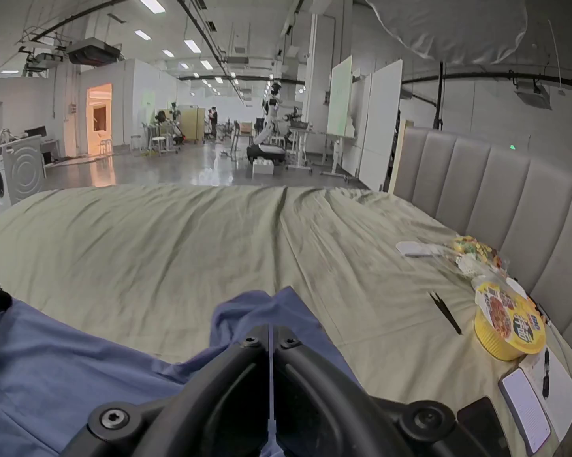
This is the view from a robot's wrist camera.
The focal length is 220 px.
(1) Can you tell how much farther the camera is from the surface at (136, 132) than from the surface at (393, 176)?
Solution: approx. 4.26 m
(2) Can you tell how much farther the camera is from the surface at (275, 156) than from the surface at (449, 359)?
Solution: approx. 3.60 m
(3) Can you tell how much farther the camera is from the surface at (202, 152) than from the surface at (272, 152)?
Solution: approx. 1.26 m
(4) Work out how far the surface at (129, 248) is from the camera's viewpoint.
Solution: approx. 0.41 m
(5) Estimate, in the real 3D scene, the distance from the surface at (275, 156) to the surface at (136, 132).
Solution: approx. 4.73 m
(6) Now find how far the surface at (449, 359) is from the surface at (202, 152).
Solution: approx. 5.72 m
